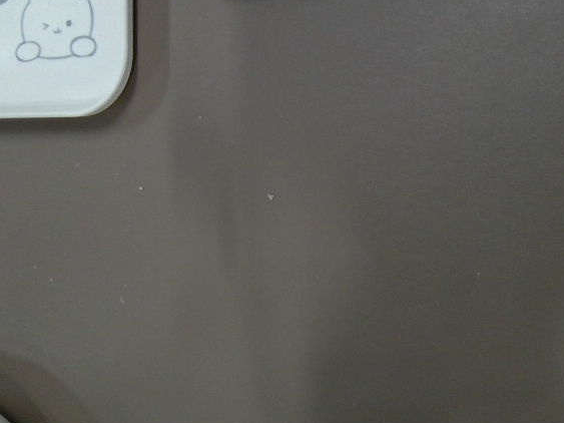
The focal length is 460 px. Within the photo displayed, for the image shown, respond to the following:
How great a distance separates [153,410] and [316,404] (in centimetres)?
10.1

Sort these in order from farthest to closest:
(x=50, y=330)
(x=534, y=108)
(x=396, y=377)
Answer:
(x=50, y=330)
(x=396, y=377)
(x=534, y=108)

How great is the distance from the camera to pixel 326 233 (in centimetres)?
23.6

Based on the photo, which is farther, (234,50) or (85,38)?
(85,38)

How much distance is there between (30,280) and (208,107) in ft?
0.538

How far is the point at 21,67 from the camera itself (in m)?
0.288

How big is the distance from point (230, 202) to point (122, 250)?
0.076 meters

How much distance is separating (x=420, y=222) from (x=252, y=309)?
3.93 inches

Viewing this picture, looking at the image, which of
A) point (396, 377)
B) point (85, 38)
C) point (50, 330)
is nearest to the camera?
point (396, 377)

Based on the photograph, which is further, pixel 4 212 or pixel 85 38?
pixel 4 212

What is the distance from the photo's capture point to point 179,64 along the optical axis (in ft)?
0.840

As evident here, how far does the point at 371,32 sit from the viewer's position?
0.223 metres

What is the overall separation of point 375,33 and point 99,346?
238 mm

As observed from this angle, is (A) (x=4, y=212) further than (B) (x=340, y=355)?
Yes

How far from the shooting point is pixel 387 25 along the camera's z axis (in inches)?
8.69

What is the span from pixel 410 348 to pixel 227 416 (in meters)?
0.111

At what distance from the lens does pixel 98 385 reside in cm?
28.7

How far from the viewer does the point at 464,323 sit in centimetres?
21.8

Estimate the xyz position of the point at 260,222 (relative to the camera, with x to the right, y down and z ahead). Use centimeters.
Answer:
(-1.1, 0.6, 24.7)

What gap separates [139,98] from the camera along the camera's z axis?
26.5 centimetres

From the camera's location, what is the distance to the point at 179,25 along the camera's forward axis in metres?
0.255

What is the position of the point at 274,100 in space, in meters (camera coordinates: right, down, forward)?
(-0.004, -0.057, 0.240)

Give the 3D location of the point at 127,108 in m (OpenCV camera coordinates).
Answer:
(-0.088, -0.059, 0.268)
